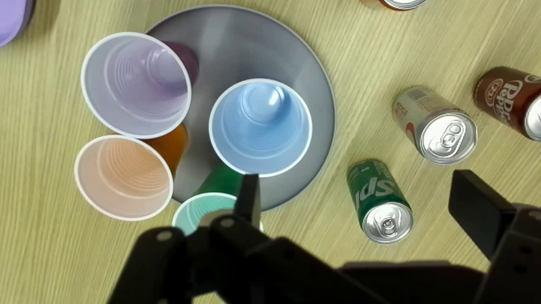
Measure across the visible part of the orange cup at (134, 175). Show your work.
Real span ≈ 9.3 cm
Endpoints: (77, 184), (175, 170)
Span in pixels = √((175 − 77)² + (184 − 170)²) = 99 px
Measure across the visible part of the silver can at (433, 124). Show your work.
Real span ≈ 5.2 cm
Endpoints: (414, 144), (454, 105)
Span in pixels = √((454 − 414)² + (144 − 105)²) = 56 px
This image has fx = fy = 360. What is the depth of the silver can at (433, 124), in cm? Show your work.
Distance = focal length × real span ÷ span in pixels = 360 × 5.2 ÷ 56 = 33.4 cm
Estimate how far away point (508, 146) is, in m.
0.452
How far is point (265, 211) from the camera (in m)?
0.495
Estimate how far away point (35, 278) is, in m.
0.549
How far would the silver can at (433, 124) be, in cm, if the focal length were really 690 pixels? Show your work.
Distance = focal length × real span ÷ span in pixels = 690 × 5.2 ÷ 56 = 64.1 cm
